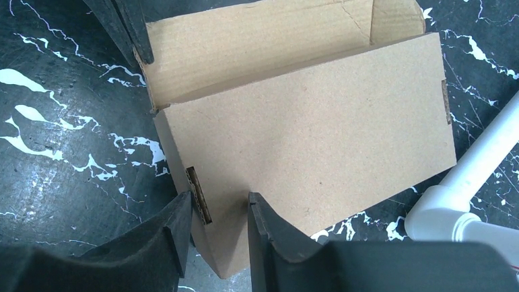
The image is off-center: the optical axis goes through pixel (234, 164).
<question>Could you work out the 3D offset from the gripper's fingertips to the white cylinder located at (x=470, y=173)? Three numbers please, in cm, along the camera axes: x right, y up, z forward.</question>
<answer>(20.7, 1.0, 9.4)</answer>
